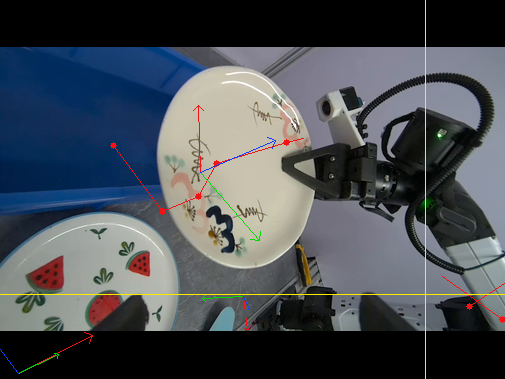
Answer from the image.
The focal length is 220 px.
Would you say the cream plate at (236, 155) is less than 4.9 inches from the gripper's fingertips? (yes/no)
no
